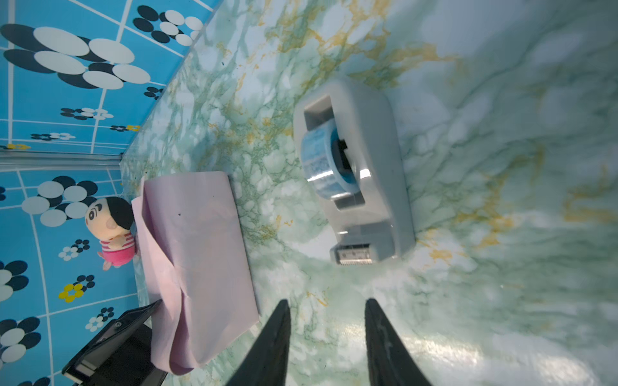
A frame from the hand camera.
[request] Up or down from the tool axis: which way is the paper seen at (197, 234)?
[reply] down
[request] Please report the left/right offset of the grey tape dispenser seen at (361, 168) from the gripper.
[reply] right: 2.2 cm
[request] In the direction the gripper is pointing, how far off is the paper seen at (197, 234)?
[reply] 12.6 cm
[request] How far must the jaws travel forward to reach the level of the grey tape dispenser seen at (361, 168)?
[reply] 5.5 cm
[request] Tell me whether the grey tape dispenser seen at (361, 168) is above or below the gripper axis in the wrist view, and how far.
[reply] up: 4.2 cm
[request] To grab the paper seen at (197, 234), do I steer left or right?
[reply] left
